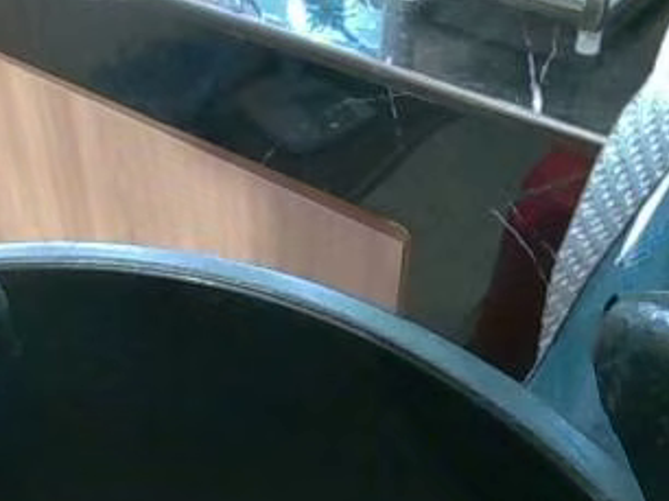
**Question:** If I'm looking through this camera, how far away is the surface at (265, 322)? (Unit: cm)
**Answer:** around 21 cm

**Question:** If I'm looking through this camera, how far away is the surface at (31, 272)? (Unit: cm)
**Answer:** around 21 cm

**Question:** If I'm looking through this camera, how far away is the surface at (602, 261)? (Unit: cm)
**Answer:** around 39 cm

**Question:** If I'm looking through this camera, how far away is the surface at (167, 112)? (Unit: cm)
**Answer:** around 61 cm

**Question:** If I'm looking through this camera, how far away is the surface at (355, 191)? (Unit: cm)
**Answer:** around 53 cm

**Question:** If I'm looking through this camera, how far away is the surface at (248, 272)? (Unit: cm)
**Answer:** around 21 cm

